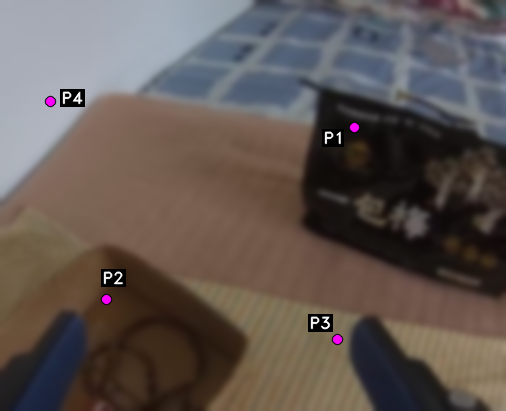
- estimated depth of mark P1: 33.5 cm
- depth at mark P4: 50.7 cm
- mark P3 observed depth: 31.7 cm
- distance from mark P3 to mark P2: 21.7 cm
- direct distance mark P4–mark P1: 43.7 cm
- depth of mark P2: 34.2 cm
